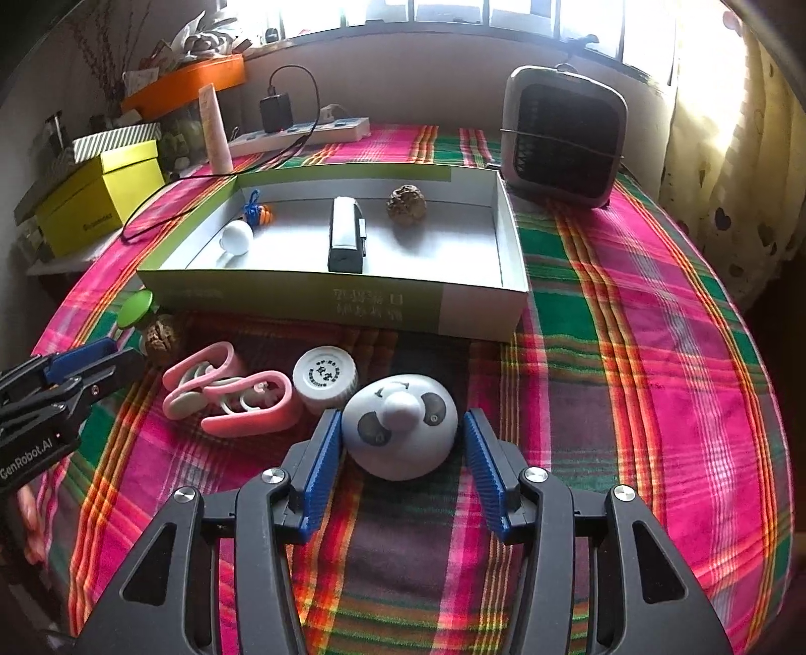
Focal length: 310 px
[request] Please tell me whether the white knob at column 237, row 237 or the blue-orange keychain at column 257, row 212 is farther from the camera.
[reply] the blue-orange keychain
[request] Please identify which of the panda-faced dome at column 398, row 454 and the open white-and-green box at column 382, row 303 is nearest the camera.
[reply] the panda-faced dome
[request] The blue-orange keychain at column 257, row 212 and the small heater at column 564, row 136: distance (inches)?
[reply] approx. 10.7 inches
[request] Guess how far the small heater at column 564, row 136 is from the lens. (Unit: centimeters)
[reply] approx. 20.0 centimeters
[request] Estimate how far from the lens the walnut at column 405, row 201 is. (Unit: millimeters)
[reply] approx. 200 millimeters
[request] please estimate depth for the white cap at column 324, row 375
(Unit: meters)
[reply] approx. 0.121 meters
